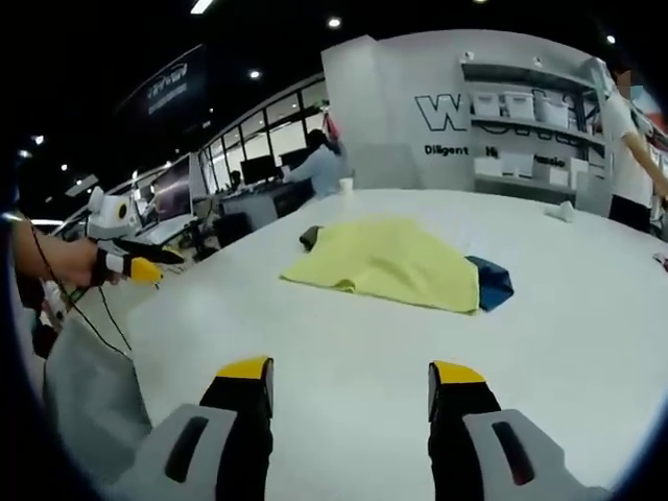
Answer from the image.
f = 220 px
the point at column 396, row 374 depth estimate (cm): 21.0
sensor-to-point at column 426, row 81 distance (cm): 179.6
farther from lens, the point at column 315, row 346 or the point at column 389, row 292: point at column 389, row 292
